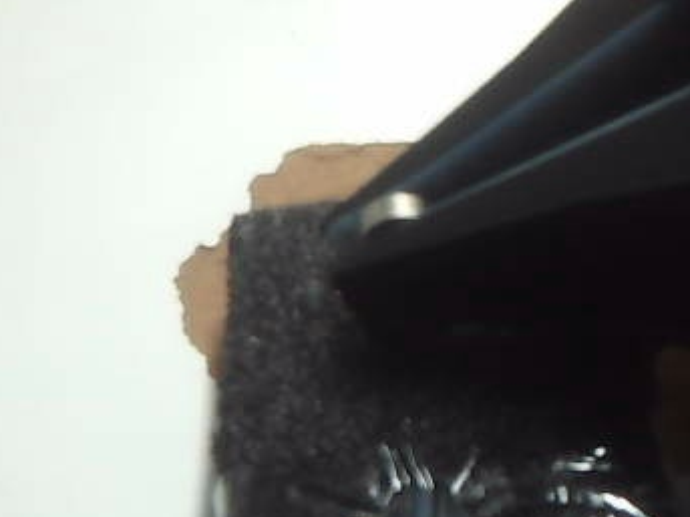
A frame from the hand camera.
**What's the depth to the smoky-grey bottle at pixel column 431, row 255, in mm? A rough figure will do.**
I can't spot any smoky-grey bottle.

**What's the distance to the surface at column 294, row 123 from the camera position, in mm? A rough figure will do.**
234 millimeters

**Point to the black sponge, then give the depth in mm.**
column 302, row 387, 144 millimeters

